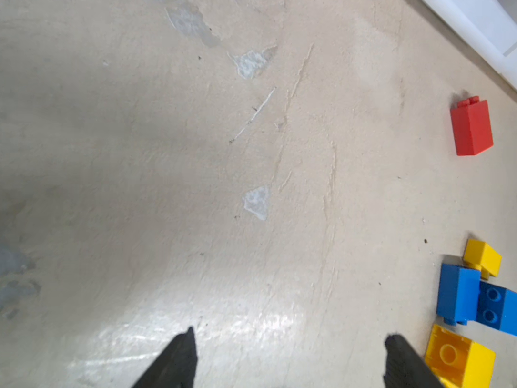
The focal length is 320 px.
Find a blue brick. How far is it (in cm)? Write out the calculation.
Pixel: (458, 290)
Opposite edges: (438, 293), (478, 298)
Apparent size = √((478 - 438)² + (298 - 293)²) = 40 px
Real size ≈ 3.4 cm
Depth = focal length · real size / apparent size = 320 · 3.4 / 40 = 27.2 cm
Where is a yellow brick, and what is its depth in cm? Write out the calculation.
Pixel: (480, 258)
Opposite edges: (466, 247), (498, 271)
Apparent size = √((498 - 466)² + (271 - 247)²) = 40 px
Real size ≈ 3.4 cm
Depth = focal length · real size / apparent size = 320 · 3.4 / 40 = 27.2 cm
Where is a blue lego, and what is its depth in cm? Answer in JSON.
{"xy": [502, 304], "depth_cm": 25.6}
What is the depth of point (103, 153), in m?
0.137
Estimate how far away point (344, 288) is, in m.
0.209
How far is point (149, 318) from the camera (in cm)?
14.6
